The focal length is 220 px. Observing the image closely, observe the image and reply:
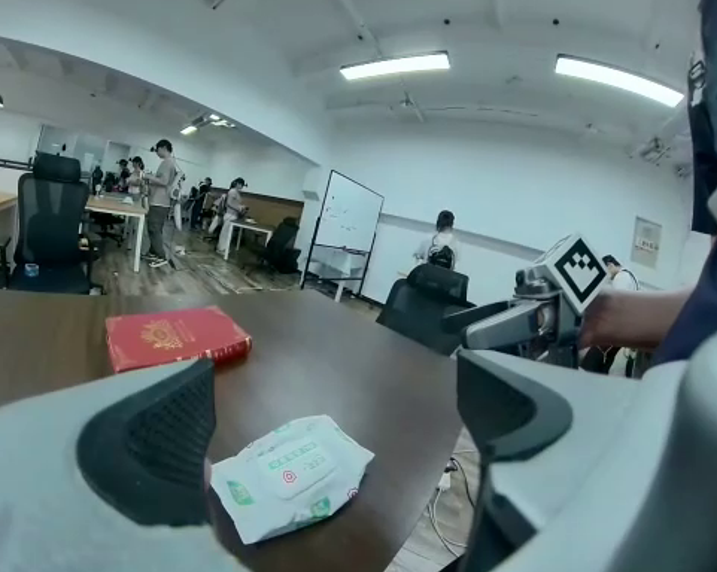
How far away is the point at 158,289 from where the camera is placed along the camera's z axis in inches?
76.52

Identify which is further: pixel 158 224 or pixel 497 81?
pixel 158 224

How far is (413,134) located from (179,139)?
5.613 meters

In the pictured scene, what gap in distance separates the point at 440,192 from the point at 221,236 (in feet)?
13.334

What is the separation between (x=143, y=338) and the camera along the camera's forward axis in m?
0.328

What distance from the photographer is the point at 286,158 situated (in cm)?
423.3

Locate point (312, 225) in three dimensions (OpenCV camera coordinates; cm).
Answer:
(-86.4, -113.1, 405.7)

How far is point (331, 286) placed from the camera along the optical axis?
4067 millimetres

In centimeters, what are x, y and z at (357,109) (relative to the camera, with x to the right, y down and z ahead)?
(3.4, -301.1, 315.5)

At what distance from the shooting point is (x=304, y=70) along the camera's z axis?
2437 mm

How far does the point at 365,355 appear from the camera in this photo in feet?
2.219

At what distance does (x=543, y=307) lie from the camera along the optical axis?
0.203 meters

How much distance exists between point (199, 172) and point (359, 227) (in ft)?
14.913

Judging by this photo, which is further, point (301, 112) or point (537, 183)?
point (301, 112)

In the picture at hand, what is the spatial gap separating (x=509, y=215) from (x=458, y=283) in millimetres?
2304

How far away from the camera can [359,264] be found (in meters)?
3.620

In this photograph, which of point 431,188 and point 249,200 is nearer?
point 431,188

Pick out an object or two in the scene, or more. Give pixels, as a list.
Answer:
- pack (291, 472)
